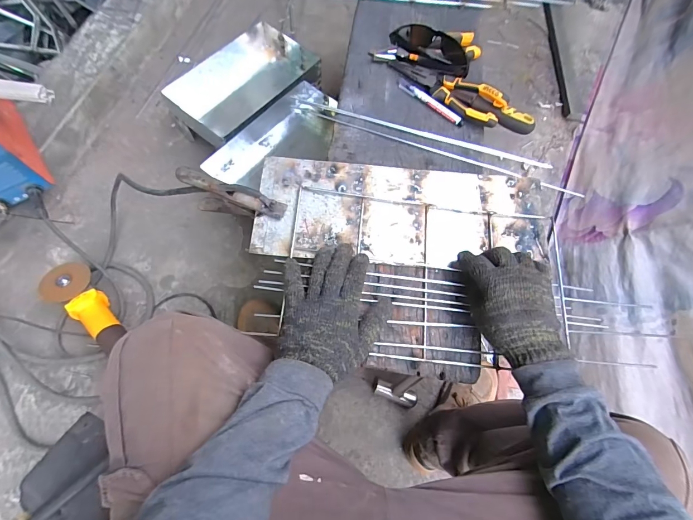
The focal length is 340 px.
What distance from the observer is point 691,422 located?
21.82 inches

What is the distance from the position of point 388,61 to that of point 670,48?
909 millimetres

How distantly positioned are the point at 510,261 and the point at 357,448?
0.563 meters

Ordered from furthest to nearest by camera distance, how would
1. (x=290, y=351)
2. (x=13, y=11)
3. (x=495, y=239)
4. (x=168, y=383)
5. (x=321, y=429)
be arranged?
(x=13, y=11) → (x=321, y=429) → (x=495, y=239) → (x=290, y=351) → (x=168, y=383)

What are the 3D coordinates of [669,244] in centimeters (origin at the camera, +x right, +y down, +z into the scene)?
(60.8, -3.0, 63.5)

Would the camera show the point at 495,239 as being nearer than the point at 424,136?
Yes

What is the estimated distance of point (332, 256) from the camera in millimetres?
451

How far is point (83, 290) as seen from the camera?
0.752 meters

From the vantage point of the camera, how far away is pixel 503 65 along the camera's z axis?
1.177 meters

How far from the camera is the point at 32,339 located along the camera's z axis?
30.85 inches

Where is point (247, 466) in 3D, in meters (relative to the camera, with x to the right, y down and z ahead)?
(-0.084, 0.175, 0.285)

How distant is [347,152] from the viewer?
1.734ft

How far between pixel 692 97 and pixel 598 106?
20.4 centimetres

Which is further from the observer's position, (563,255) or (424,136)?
(563,255)

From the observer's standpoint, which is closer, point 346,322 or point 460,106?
point 346,322

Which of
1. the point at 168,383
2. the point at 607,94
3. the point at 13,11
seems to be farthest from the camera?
the point at 13,11

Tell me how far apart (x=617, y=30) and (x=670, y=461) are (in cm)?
131.2

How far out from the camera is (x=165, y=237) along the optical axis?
881 mm

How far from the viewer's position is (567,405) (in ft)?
1.070

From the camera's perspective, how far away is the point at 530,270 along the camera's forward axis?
0.405m

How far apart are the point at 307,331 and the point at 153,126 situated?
943 mm

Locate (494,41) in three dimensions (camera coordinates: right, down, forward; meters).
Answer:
(0.528, -0.784, 1.209)

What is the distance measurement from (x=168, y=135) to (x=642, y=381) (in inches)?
49.90
